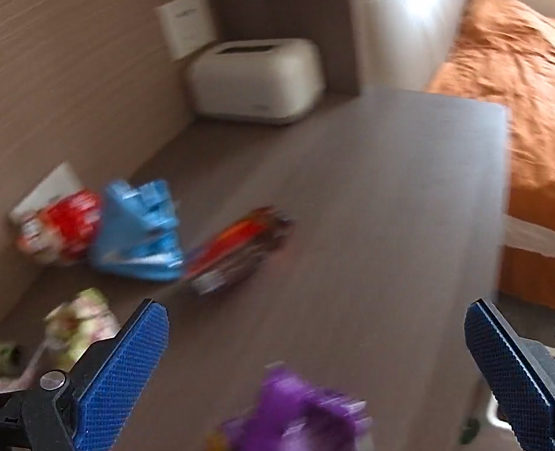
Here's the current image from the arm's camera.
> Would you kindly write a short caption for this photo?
Colourful crumpled wrappers lie on a brown desk in front of a robot gripper.
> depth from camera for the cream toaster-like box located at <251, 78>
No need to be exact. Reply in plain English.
Measured from the camera, the cream toaster-like box located at <251, 78> is 432mm away.
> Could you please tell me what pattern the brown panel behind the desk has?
Fine wood-grain lines
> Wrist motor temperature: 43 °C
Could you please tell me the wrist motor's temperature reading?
43 °C
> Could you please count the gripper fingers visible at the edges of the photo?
Two fingers
